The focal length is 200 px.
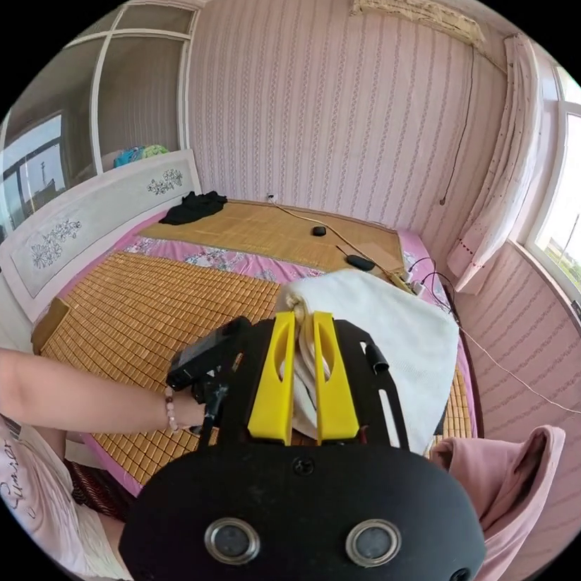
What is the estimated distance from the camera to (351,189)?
1506 mm

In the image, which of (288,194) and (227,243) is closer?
(227,243)

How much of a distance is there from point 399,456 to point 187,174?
2326 millimetres

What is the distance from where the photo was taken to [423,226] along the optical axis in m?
1.439

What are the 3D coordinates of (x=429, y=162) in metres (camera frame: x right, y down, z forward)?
(1.041, -1.034, 1.131)

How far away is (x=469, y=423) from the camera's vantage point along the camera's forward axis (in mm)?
358

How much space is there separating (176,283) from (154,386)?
1.634ft

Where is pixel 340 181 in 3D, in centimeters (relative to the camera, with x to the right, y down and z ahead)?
(39.8, -91.6, 149.4)

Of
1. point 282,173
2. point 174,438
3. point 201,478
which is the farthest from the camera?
point 282,173

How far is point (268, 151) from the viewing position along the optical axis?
4.987 ft

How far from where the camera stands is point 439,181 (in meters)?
1.180

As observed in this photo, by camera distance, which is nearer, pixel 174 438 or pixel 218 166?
pixel 174 438

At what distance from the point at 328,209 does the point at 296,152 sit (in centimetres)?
56.6

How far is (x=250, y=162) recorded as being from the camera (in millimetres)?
1623

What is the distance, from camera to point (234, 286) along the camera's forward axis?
835 mm

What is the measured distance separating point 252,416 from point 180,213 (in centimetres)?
179.7

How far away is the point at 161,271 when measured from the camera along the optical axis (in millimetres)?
911

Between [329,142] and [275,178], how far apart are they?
560mm

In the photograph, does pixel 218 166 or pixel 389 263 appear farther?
pixel 218 166

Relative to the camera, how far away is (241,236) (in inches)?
47.44

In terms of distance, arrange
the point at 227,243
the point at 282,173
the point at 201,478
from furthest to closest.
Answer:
the point at 282,173 → the point at 227,243 → the point at 201,478

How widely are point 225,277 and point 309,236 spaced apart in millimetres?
616

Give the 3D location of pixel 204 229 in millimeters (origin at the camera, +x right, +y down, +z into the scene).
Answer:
(-599, -428, 1294)
